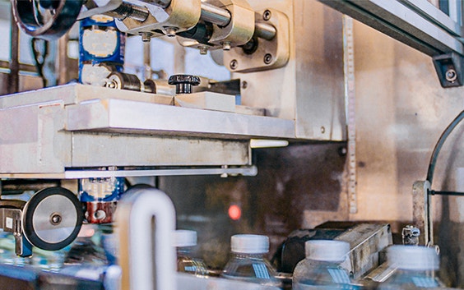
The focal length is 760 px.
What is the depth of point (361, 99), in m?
0.911
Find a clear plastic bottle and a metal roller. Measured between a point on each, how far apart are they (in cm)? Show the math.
Clear plastic bottle: pixel (250, 260), depth ≈ 77.8 cm
Metal roller: pixel (52, 218), depth ≈ 73.7 cm
Offset in the image plane ≈ 19.9 cm
Depth offset = 77.8 - 73.7 = 4.1 cm
Distance = sqrt(offset in the image plane^2 + depth offset^2) = sqrt(19.9^2 + 4.1^2) = 20.3 cm
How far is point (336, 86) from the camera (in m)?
0.889
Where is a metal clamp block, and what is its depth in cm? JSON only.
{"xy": [262, 47], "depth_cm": 82.7}
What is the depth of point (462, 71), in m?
0.842
